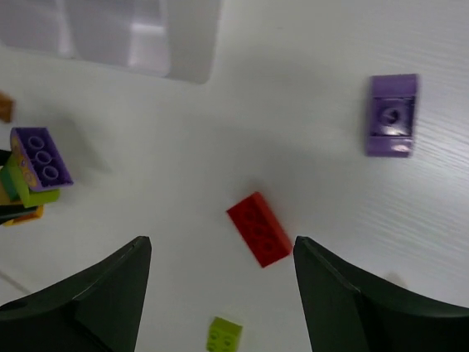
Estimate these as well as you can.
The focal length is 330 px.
1. Were the photo printed and hung upside down on a wall, which of the lime brick located at (224, 333) or the purple brick located at (394, 93) would be seen nearer the ceiling? Return JSON.
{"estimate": "the lime brick"}
2. Would the lime brick located at (224, 333) have to shift left in the image to move horizontally toward the purple brick located at (394, 93)? Return JSON.
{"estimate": "no"}
3. If a vertical line through the gripper splits the frame and I delete the piece holding the purple brick located at (394, 93), is it the right or left piece that gets deleted? Return JSON.
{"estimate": "right"}
4. If you crop this photo from the top edge downward, is the lime brick located at (224, 333) the last of the two to be cut away, compared with the purple brick located at (394, 93)? Return JSON.
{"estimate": "yes"}
